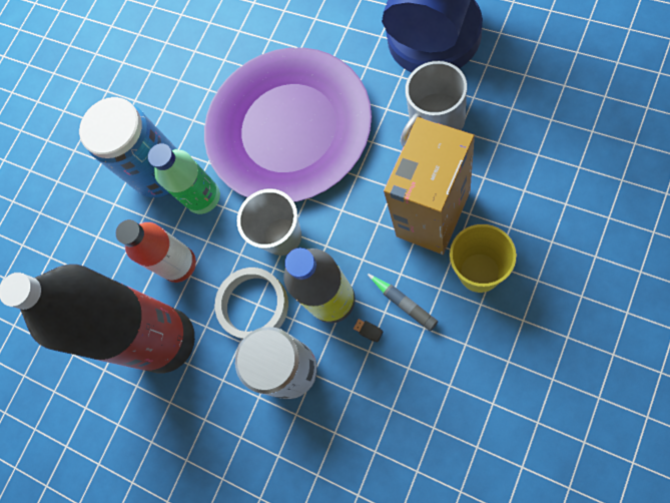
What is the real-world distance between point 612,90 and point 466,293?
1.099 ft

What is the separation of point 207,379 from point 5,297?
0.323 meters

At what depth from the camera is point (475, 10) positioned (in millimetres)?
871

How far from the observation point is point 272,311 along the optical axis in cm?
83.9

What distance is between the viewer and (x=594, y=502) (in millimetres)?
714

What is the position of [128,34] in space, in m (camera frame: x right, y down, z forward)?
(-0.330, -0.347, 1.008)

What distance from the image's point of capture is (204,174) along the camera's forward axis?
2.773 ft

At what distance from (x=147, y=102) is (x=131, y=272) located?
267 mm

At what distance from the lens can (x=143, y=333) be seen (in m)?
0.708

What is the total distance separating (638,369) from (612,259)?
0.437 ft

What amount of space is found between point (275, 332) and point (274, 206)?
0.632 feet

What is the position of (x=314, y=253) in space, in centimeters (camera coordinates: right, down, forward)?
(-2.2, 0.2, 69.3)

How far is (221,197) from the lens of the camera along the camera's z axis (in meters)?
0.898

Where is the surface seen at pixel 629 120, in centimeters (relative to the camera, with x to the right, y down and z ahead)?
(38.1, -16.9, 82.6)

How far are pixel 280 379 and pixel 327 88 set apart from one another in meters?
0.430

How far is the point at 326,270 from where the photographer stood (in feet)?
2.247

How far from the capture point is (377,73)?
91.0 centimetres

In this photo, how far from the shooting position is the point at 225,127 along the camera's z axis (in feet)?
3.003
